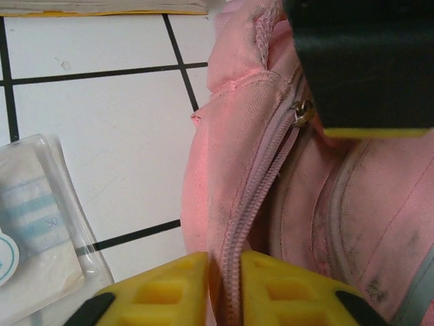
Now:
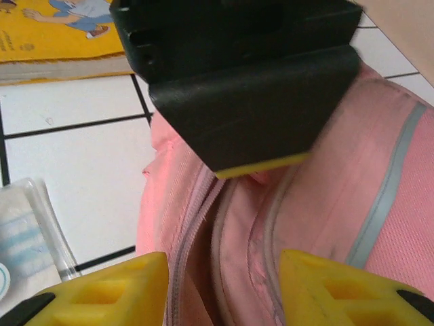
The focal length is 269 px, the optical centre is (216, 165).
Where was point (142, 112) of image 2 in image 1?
[176, 63]
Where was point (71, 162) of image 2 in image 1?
[91, 118]
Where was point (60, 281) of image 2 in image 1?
[77, 262]
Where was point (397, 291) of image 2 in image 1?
on the gripper
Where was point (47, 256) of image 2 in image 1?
[62, 230]
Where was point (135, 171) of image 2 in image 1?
[167, 132]
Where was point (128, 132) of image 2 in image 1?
[159, 85]
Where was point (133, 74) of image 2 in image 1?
[166, 14]
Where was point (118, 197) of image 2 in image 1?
[145, 165]
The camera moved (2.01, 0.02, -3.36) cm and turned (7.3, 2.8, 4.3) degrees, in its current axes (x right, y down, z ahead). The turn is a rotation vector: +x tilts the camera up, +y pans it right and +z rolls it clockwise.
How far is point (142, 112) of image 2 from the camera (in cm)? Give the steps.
Match in image 1: (176, 63)
Lens distortion: small
Corrected for the turn = (176, 63) rotated by (-7.3, -2.8, -4.3) degrees = (158, 103)
Shift in x = 158 − 142 = 16 px
Pixels from centre = 158 − 216 = -58 px
Depth = (focal length × move right − pixels from centre × move ahead) / shift = (269 × 2.01 − (-58) × (-3.36)) / 16 = (540.69 − 194.88) / 16 = 345.81 / 16 = 21.6 cm
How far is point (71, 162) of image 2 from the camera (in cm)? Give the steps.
Match in image 1: (91, 118)
Lens distortion: small
Corrected for the turn = (91, 118) rotated by (-7.3, -2.8, -4.3) degrees = (74, 162)
Shift in x = 74 − 71 = 3 px, too small to triangulate
Depth by eye ≈ 18.3 cm
